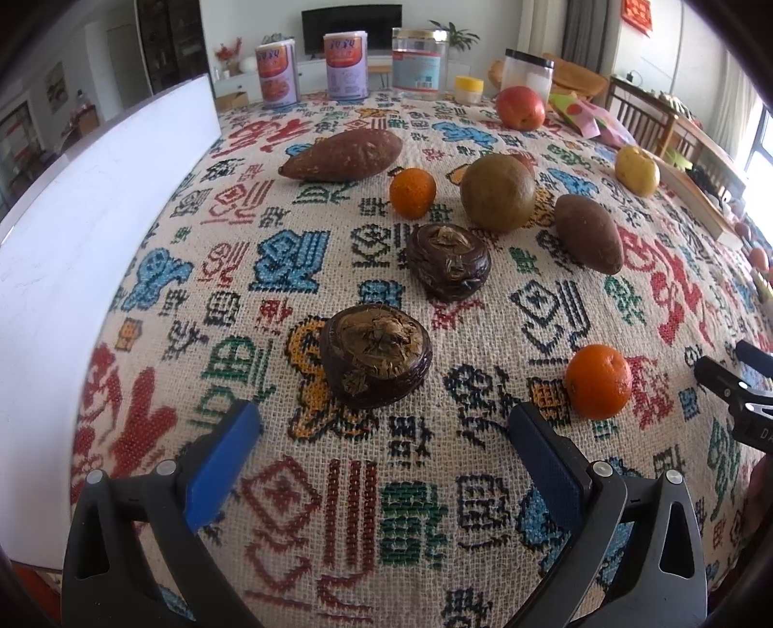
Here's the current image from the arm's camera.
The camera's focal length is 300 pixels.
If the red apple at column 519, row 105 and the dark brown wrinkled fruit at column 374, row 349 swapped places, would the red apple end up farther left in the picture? yes
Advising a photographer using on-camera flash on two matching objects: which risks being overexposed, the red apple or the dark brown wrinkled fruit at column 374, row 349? the dark brown wrinkled fruit
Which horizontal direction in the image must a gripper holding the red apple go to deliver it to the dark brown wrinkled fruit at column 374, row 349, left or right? left
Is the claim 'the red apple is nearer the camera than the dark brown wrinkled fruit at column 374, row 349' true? no
